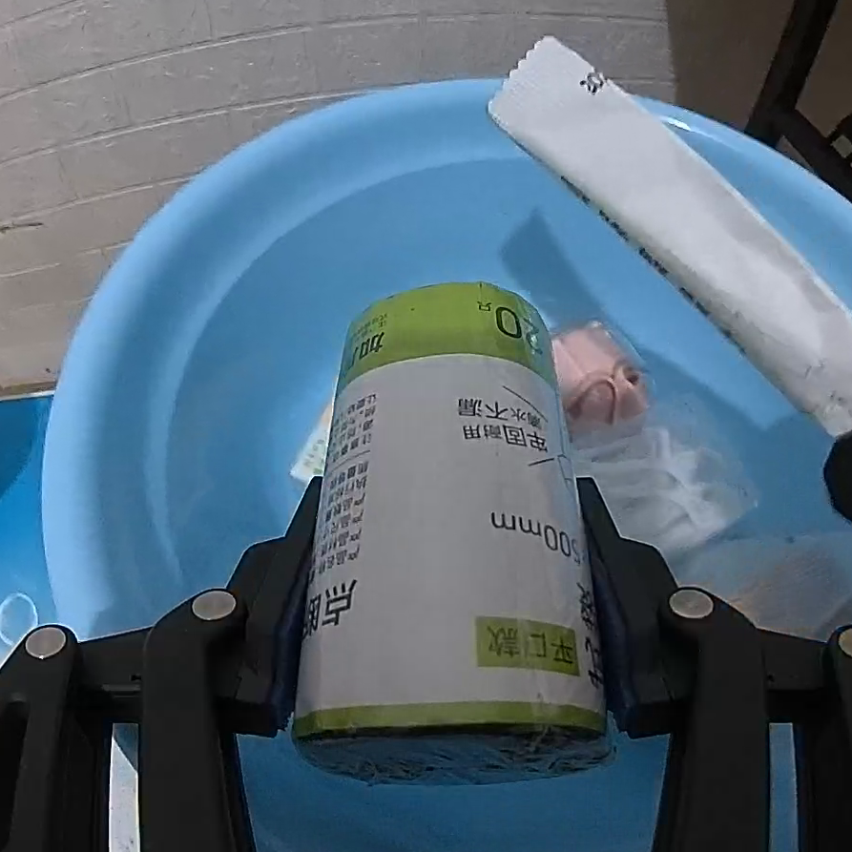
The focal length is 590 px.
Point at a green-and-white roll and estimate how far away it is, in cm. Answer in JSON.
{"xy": [451, 656], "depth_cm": 6.4}
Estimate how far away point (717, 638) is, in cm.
6.8
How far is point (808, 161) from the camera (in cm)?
46.8
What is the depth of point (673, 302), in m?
0.224
